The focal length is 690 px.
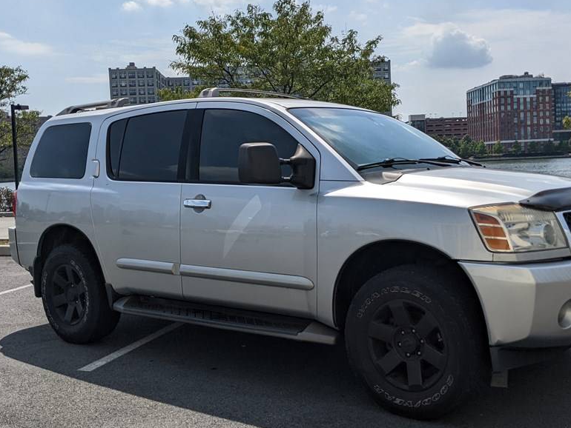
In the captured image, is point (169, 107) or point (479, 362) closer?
point (479, 362)

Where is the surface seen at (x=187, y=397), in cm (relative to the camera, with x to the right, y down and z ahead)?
(-63, 119, 453)

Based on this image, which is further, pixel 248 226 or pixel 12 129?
pixel 12 129

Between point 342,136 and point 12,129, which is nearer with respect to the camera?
point 342,136

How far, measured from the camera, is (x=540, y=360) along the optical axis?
12.3ft

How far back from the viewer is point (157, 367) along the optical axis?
5229mm

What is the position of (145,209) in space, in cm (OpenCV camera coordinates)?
(-103, -4, 521)

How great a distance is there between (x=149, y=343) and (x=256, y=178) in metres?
2.40

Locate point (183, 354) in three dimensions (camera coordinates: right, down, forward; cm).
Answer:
(-81, 112, 558)

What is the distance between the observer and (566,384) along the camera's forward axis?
4442 mm

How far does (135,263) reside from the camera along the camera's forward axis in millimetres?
5283

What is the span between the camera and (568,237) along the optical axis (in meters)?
3.73

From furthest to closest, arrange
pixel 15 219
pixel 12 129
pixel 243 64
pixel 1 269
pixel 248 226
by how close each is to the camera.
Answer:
pixel 12 129 → pixel 243 64 → pixel 1 269 → pixel 15 219 → pixel 248 226

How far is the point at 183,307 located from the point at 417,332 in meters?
1.96

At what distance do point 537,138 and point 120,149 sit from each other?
4147 centimetres

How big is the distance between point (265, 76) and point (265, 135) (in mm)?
21453

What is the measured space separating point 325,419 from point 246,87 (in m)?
22.1

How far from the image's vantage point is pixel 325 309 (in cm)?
431

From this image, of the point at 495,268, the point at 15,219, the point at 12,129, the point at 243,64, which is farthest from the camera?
the point at 12,129

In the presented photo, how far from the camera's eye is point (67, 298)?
233 inches

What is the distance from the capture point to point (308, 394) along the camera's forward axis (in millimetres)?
4494

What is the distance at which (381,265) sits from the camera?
4.31 metres

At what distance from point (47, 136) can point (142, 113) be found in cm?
126
